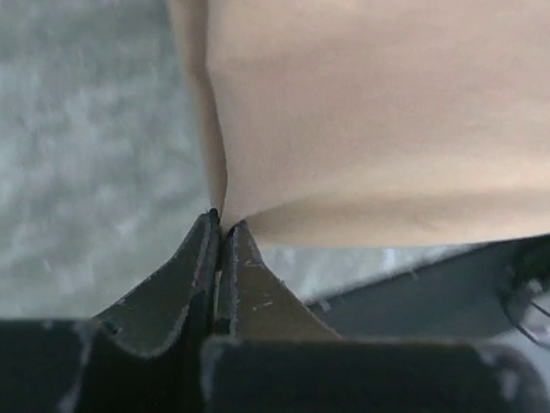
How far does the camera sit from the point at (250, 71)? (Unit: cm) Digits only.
21
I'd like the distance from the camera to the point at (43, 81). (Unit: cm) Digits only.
22
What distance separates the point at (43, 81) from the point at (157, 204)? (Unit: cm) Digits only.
9
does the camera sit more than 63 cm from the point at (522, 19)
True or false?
false
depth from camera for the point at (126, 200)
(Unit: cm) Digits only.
27
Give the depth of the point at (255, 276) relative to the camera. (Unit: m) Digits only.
0.10
